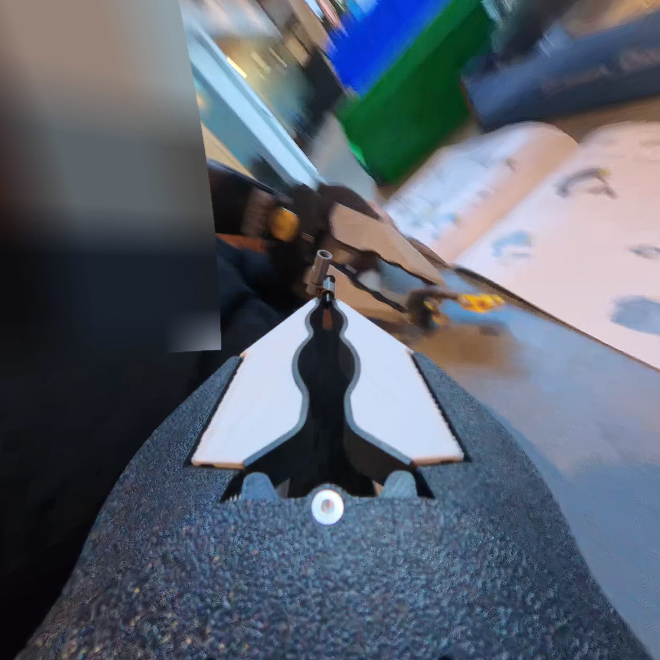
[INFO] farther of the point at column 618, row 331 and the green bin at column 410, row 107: The green bin at column 410, row 107
